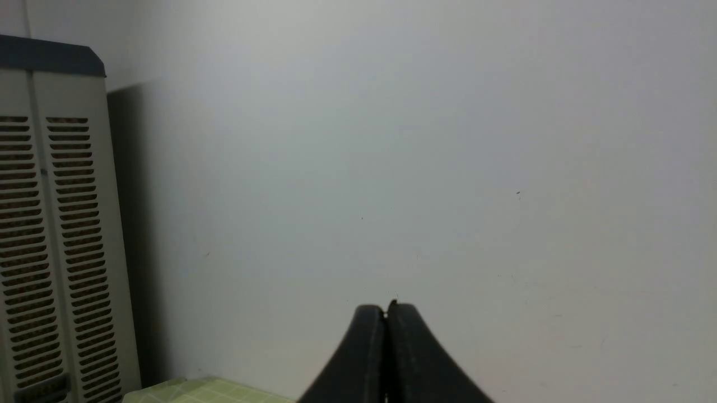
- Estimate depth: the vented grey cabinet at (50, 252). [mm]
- 920 mm
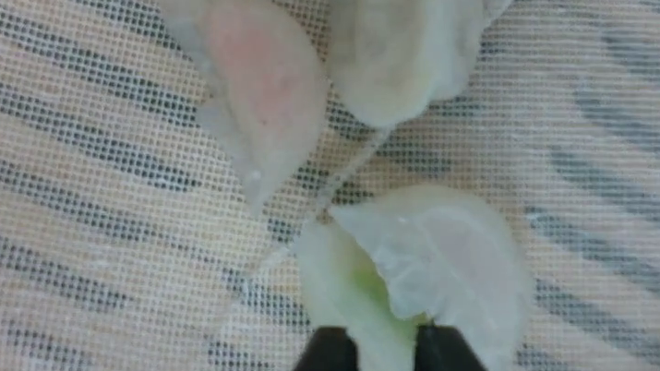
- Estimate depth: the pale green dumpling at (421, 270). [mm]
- 169 mm
